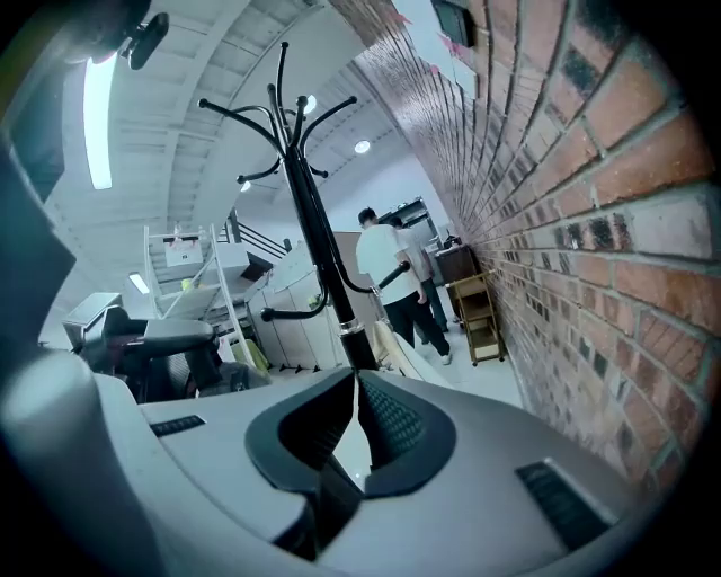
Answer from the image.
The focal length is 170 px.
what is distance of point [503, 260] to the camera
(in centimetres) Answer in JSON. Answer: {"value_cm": 77.1}
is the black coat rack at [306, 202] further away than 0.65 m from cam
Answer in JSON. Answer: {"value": false}
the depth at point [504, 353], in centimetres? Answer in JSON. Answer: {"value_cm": 120.9}
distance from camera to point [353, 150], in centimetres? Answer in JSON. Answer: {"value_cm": 484.8}
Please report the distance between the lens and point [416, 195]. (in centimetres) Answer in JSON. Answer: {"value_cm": 482.4}
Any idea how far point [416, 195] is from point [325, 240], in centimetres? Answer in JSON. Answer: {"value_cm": 560.9}
